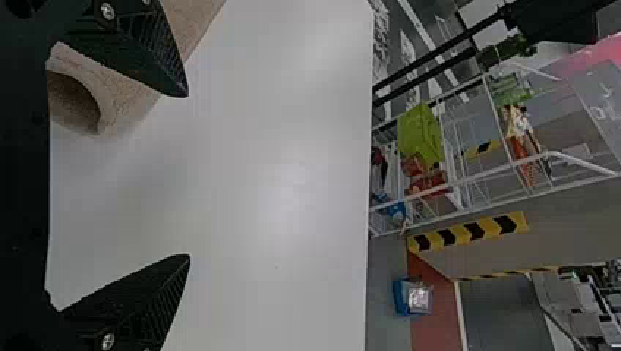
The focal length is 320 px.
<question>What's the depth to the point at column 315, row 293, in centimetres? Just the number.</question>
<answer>40.9</answer>
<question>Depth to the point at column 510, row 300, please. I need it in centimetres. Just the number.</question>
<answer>396.1</answer>
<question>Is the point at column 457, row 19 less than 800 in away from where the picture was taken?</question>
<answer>yes</answer>
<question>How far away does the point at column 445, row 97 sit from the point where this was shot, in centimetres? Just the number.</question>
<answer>224.2</answer>
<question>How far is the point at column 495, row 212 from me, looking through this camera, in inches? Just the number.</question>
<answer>81.3</answer>
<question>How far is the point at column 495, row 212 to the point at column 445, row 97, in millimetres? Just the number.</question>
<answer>857</answer>
